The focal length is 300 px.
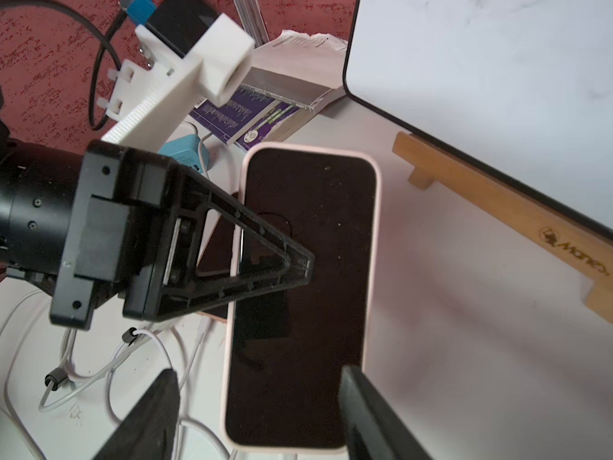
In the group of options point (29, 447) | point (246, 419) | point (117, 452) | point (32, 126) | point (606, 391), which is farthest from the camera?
point (32, 126)

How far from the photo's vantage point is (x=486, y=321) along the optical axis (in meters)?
0.252

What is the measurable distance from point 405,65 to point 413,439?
0.943 feet

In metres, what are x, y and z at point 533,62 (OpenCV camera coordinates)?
(0.141, -0.100, 0.216)

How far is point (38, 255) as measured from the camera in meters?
0.114

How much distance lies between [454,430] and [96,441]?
0.980 feet

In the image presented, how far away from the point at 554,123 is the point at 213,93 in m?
0.212

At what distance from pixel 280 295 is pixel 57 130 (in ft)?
1.871

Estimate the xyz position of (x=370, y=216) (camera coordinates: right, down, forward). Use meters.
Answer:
(0.032, -0.007, 0.171)

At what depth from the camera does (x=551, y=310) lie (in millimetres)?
247

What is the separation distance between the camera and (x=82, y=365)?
313 millimetres

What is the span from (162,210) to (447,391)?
22.0cm

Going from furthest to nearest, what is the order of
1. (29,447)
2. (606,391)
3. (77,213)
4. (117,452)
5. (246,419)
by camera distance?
(29,447) → (606,391) → (246,419) → (77,213) → (117,452)

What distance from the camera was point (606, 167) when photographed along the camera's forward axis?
205 mm

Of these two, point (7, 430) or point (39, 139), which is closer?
point (7, 430)

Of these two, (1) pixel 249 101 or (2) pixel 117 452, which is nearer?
(2) pixel 117 452

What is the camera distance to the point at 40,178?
0.112 metres

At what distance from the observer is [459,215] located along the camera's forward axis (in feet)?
0.997

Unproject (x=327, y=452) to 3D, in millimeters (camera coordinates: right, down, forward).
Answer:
(9, 109, 170)

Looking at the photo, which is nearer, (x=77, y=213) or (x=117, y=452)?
(x=117, y=452)

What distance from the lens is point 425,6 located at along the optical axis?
0.258 meters

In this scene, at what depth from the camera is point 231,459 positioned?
0.231 meters

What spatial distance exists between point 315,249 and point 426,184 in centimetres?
20.2
